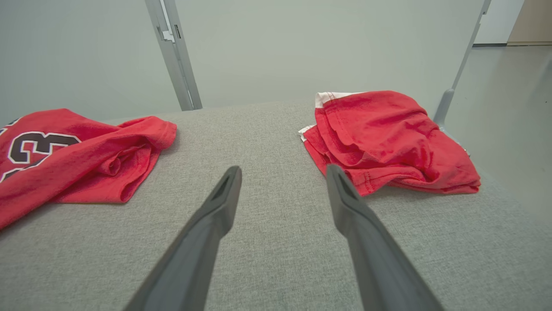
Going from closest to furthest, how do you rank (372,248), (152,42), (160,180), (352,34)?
(372,248), (160,180), (152,42), (352,34)

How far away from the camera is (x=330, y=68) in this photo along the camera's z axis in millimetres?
722

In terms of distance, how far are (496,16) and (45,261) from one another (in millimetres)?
4351

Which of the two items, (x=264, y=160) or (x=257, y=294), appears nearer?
(x=257, y=294)

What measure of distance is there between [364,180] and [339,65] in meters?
0.623

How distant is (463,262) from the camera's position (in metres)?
0.172

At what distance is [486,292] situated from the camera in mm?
155

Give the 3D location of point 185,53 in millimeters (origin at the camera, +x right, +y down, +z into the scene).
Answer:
(-277, -312, 647)

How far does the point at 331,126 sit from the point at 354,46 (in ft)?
1.779

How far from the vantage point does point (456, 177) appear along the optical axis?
21.7 cm

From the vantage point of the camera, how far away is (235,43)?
2.124 feet

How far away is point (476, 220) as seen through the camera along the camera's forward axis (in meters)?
0.202

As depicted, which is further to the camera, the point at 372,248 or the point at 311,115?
the point at 311,115

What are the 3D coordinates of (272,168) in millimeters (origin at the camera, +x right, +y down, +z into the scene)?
(-3, 17, 263)

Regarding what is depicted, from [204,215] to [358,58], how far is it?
785mm

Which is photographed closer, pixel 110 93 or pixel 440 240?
pixel 440 240

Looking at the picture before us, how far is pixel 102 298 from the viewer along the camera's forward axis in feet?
0.518

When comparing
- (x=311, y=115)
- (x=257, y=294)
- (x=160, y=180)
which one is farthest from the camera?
(x=311, y=115)

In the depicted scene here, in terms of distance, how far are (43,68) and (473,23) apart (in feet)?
4.582

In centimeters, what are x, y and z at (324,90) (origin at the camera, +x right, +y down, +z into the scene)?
(17.7, -23.2, 76.4)

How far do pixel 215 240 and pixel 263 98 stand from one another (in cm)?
72.2

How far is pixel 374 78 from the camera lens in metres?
0.758

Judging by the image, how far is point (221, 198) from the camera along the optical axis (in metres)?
0.084
